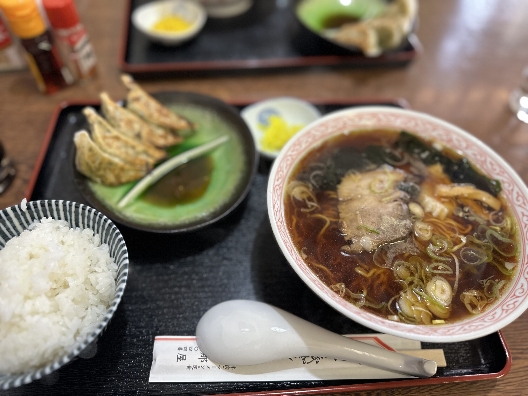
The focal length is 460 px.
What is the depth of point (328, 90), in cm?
53.7
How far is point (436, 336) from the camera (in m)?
0.297
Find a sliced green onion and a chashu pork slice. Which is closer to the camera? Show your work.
Sliced green onion: at (169, 168), depth ≈ 44.8 cm
Chashu pork slice: at (373, 209), depth ≈ 36.2 cm
Comparison: 36.2 < 44.8
Closer to the camera: chashu pork slice
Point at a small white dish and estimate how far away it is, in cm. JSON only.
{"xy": [280, 109], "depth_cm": 50.2}
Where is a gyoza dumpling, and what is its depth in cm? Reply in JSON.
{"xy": [136, 125], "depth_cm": 45.1}
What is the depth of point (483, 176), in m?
0.380
